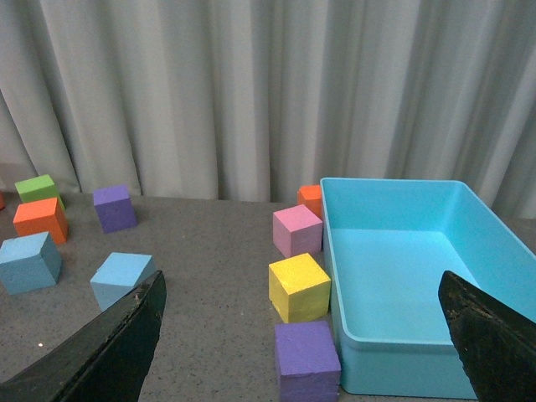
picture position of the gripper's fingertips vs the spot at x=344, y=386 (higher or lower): Higher.
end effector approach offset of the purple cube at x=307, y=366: 12 cm.
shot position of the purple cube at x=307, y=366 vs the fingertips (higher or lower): Lower.
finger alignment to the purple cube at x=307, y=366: 3 cm right, 22 cm down.
